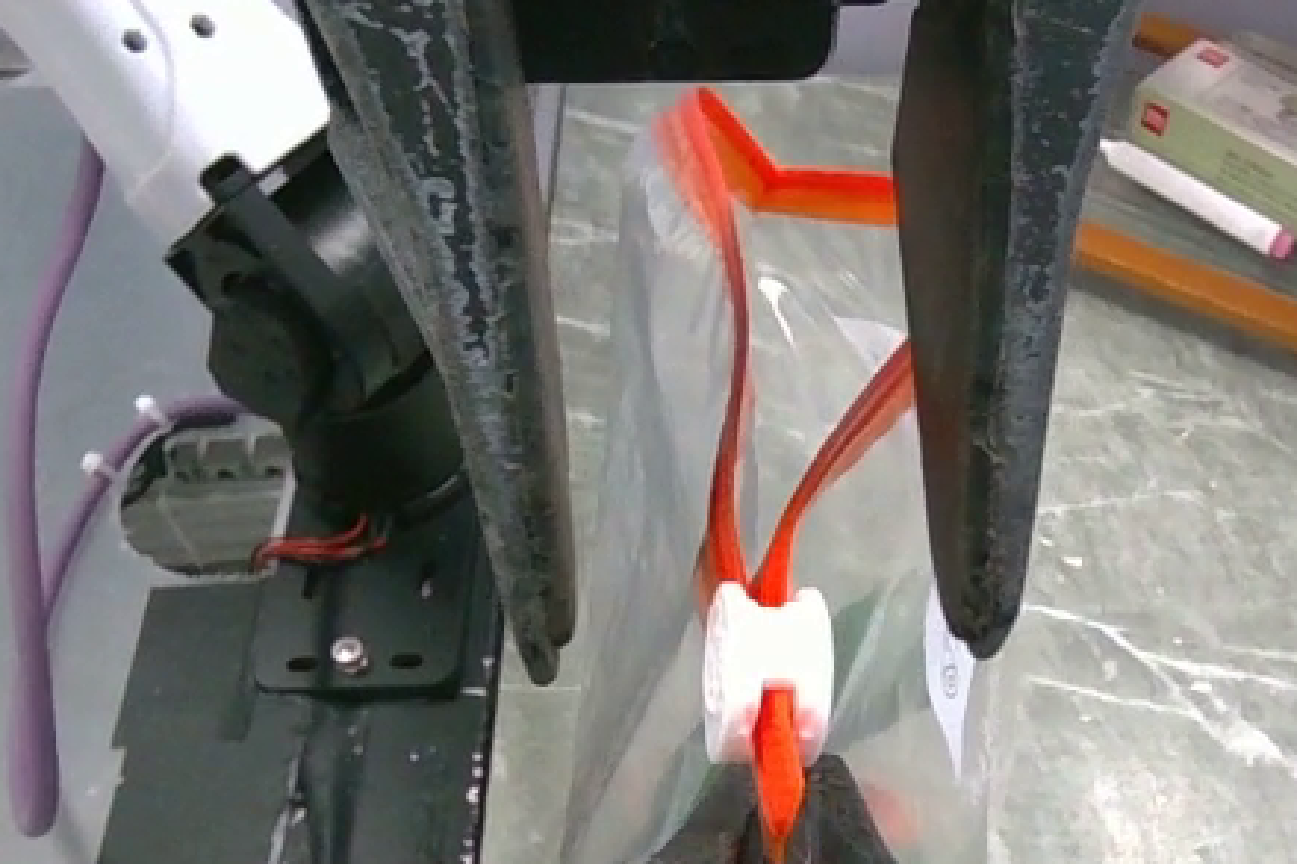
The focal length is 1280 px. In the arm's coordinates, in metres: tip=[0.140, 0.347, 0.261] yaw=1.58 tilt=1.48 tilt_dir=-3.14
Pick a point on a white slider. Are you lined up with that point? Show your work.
White slider: at (794, 667)
Where the gripper would land, going straight down: (790, 779)
Error right in the picture ~ 0.000 m
Error up in the picture ~ 0.001 m
Picture right, in the arm's axes = (cos(yaw), sin(yaw)) = (cos(1.58), sin(1.58)) = (-0.009, 1.000)
Picture up, in the arm's axes = (-sin(yaw), cos(yaw)) = (-1.000, -0.009)
Move = error right * picture right + error up * picture up = 0.000 * (-0.009, 1.000) + 0.001 * (-1.000, -0.009) = (-0.001, 0.000) m
New position = tip + move = (0.140, 0.347) + (-0.001, 0.000) = (0.139, 0.347) m
Distance to move = sqrt((-0.001)**2 + 0.000**2) = 0.001 m
Lined up (within 0.02 m)? 0.001 < 0.02, so yes
